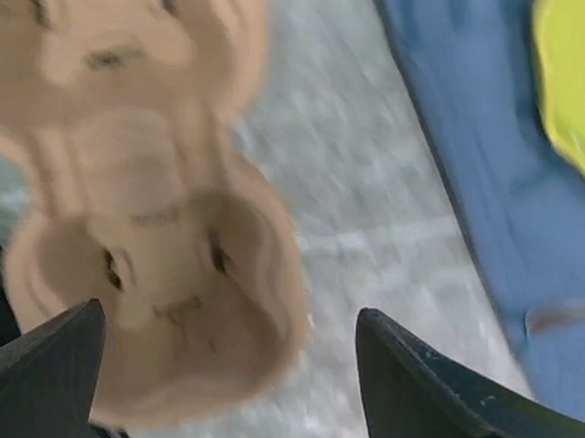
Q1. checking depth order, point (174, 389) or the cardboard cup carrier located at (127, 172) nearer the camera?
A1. cardboard cup carrier located at (127, 172)

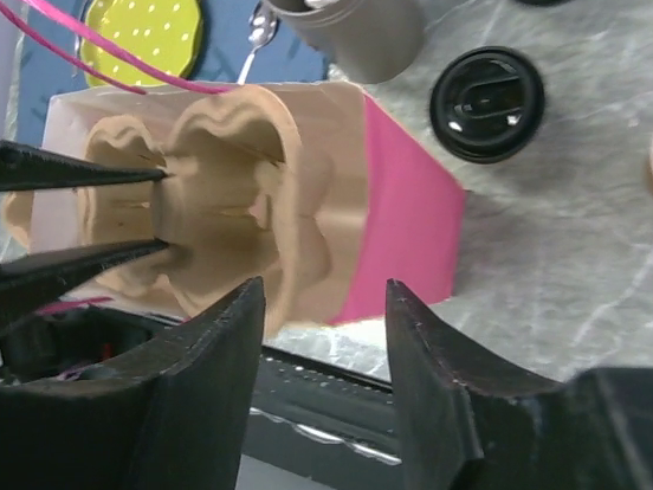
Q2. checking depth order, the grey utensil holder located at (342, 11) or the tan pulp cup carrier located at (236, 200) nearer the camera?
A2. tan pulp cup carrier

